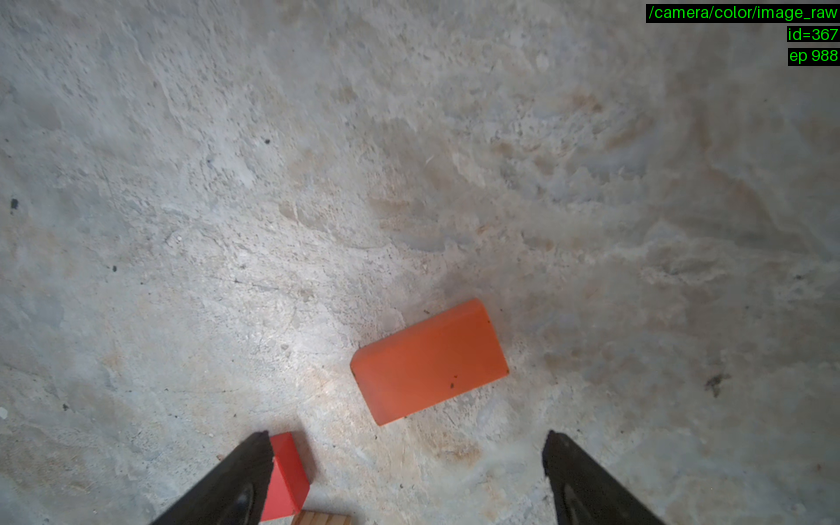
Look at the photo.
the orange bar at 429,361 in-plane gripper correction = 1.1 cm to the right and 0.7 cm up.
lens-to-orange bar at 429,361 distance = 11.9 cm.
